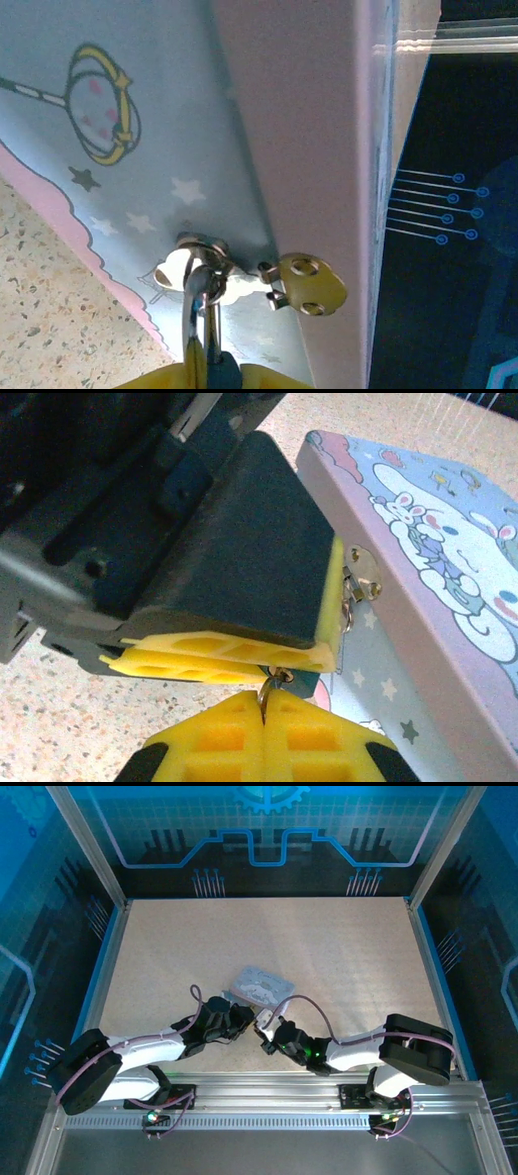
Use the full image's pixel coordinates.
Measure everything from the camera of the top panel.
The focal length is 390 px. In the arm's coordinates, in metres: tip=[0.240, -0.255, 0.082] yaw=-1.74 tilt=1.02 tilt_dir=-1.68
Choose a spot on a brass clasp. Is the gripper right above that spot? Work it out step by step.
Brass clasp: at (306, 284)
Spot straight below the gripper: (30, 299)
Gap right in the picture ≈ 0.007 m
Gap up in the picture ≈ 0.029 m
Picture right, in the arm's axes = (cos(yaw), sin(yaw)) = (cos(-1.74), sin(-1.74)) = (-0.168, -0.986)
Picture up, in the arm's axes = (-sin(yaw), cos(yaw)) = (0.986, -0.168)
Move = gap right × picture right + gap up × picture up = 0.007 × (-0.168, -0.986) + 0.029 × (0.986, -0.168) = (0.027, -0.012) m
New position = tip + move = (0.240, -0.255) + (0.027, -0.012) = (0.267, -0.267) m
Distance to move = √(0.027² + (-0.012)²) = 0.030 m
Lined up (within 0.02 m)? 0.030 ≥ 0.02, so no
